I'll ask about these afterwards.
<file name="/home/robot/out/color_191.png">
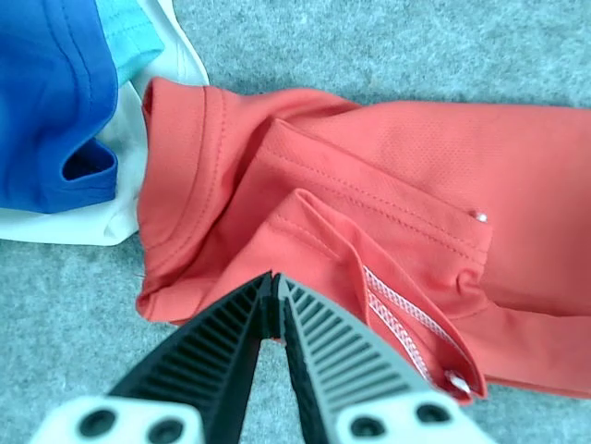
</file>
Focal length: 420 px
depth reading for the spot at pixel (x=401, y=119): 17.9 cm
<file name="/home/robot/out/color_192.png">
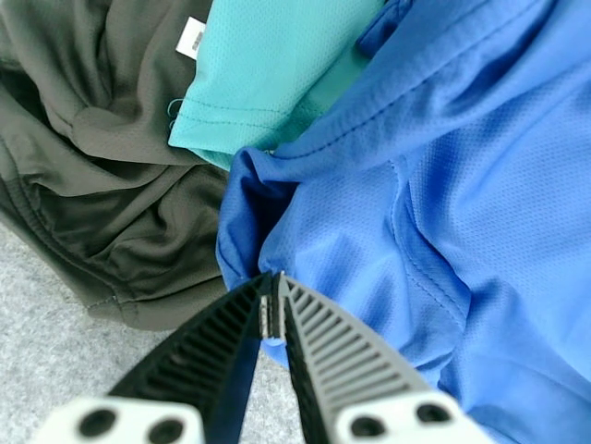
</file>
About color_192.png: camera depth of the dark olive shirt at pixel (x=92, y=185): 17.3 cm
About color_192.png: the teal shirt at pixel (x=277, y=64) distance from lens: 15.0 cm
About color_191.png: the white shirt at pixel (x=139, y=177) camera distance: 17.9 cm
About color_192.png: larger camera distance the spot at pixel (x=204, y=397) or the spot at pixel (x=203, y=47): the spot at pixel (x=203, y=47)
